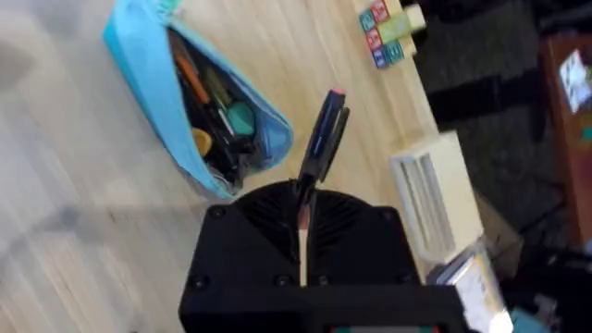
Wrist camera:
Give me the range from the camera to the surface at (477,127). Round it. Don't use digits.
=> two hundred sixteen centimetres
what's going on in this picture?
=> a black gripper is holding a dark pen with a pinkish tip over a light wooden table, with an open blue pouch full of pens and other bits nearby and some small lettered blocks near the table edge.
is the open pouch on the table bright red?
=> no, it's light blue
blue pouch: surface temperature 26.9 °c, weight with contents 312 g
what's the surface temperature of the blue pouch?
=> 26.9 °c
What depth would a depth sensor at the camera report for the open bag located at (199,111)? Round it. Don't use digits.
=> thirty-seven centimetres
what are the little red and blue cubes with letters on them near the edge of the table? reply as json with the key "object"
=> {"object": "letter blocks"}
